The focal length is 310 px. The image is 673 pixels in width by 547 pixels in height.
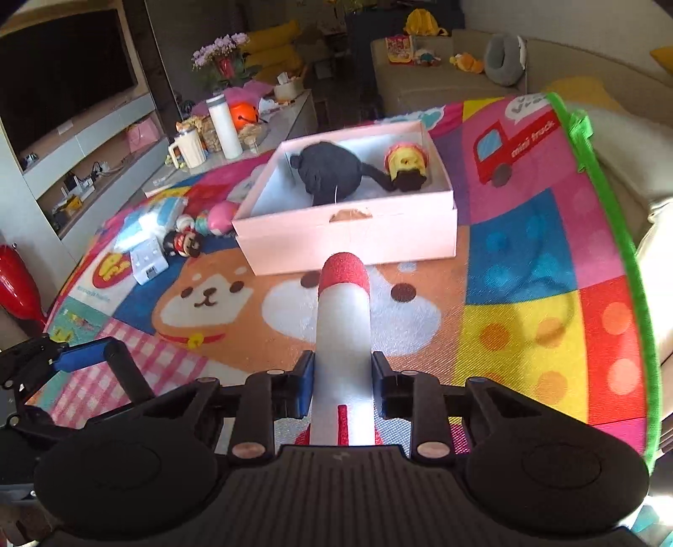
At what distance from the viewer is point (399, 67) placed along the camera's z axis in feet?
5.335

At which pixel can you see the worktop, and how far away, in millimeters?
(286, 118), 1214 millimeters

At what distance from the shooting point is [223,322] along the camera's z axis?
280mm

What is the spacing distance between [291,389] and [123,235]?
1.449ft

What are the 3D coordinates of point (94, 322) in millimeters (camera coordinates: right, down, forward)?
(-326, 51, 319)

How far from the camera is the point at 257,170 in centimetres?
51.7

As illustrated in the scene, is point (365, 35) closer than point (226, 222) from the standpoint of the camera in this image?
No

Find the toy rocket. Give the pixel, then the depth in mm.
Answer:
(344, 337), 133 mm

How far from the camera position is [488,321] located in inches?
8.79

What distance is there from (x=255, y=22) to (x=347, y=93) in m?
3.575

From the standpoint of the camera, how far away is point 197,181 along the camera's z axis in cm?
54.9

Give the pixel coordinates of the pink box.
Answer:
[349, 240]

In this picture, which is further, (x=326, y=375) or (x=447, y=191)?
(x=447, y=191)

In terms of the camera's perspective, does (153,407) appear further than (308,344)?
No

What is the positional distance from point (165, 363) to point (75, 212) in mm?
2270

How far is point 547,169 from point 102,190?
8.553 feet

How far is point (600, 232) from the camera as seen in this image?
17.2 centimetres

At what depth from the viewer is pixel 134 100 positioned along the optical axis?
79.75 inches

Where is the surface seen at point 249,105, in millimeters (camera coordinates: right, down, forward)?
(-376, -730, 1097)

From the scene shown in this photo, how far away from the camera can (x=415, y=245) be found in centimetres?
27.1
